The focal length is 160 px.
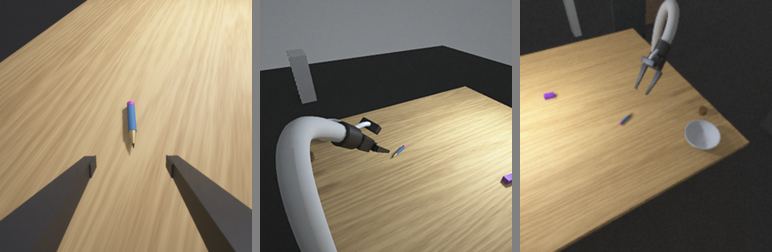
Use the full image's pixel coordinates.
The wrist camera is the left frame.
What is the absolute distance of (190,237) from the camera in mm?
180

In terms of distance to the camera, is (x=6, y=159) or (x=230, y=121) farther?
(x=230, y=121)

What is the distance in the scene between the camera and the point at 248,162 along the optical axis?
0.226 m

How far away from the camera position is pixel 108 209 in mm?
199

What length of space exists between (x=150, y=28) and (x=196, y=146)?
0.391 m

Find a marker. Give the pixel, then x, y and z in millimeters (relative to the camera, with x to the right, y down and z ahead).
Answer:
(131, 121), at (9, -7, 258)

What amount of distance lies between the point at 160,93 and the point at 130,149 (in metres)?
0.136

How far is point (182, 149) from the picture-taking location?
0.793 feet

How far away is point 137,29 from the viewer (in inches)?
18.39

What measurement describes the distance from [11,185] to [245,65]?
1.621 ft

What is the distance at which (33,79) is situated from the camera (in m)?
0.352

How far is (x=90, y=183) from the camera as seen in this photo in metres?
0.218

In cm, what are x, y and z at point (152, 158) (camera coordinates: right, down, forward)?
(3.9, 4.9, 23.5)

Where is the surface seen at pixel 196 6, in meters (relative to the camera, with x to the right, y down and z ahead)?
(0.241, -0.407, 0.540)

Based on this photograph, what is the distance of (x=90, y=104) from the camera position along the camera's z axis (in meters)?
0.303

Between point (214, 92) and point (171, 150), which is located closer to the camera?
point (171, 150)

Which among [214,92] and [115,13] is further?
[115,13]

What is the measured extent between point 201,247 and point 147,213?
66mm
